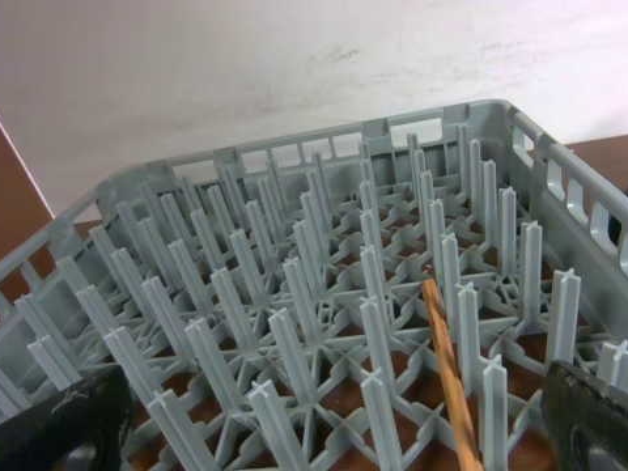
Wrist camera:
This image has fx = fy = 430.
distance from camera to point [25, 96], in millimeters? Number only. 621
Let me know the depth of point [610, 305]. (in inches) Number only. 10.5
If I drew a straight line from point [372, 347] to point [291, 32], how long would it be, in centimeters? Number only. 43.8
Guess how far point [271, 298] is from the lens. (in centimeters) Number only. 38.9
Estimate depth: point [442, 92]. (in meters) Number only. 0.550
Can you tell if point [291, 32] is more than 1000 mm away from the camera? Nope
